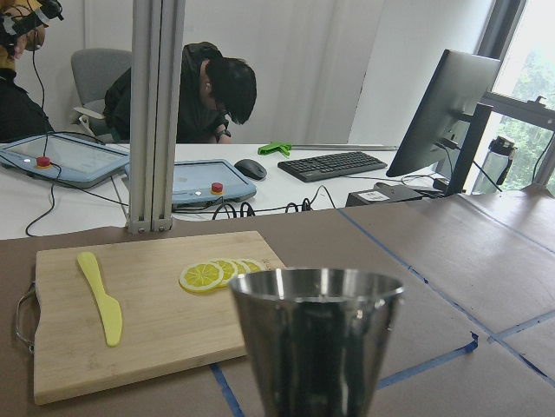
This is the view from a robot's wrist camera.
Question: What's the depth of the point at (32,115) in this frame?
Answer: Looks like 125.5cm.

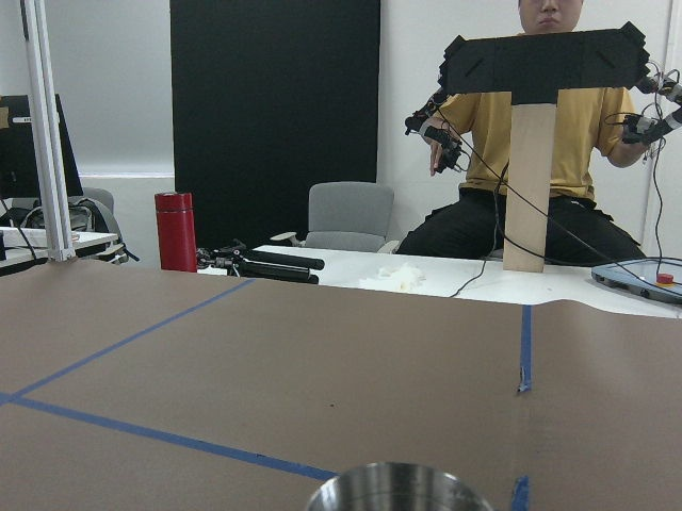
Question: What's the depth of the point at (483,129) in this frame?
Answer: Looks like 161.3cm.

